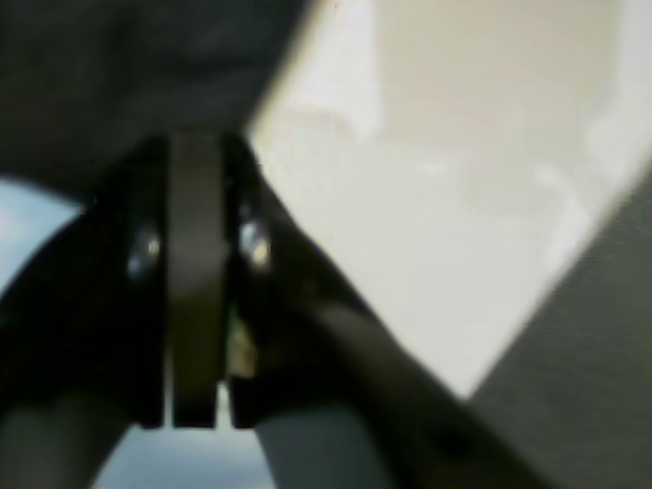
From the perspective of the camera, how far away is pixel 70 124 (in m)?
0.14

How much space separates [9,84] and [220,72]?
1.82 inches

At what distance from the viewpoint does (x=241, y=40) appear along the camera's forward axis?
0.461 feet

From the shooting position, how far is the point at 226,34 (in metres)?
0.14

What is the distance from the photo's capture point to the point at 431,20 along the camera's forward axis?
0.14 metres

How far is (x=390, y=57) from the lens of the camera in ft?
0.48

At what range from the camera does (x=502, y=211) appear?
0.552ft

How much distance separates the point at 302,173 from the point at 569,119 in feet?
0.19

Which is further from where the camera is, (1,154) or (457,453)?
(1,154)

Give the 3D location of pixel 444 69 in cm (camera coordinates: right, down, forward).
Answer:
(2.3, -3.6, 14.8)

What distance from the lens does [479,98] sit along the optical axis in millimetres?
152

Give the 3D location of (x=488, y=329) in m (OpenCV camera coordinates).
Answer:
(0.040, 0.022, 0.189)

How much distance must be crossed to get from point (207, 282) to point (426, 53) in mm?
77

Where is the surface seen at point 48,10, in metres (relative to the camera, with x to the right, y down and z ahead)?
(-0.057, -0.049, 0.131)

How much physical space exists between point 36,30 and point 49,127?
0.071ft

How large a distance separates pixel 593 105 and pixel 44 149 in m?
0.12

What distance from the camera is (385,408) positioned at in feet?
0.23

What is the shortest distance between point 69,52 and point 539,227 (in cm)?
11.4

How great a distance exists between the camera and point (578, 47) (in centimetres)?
14.7
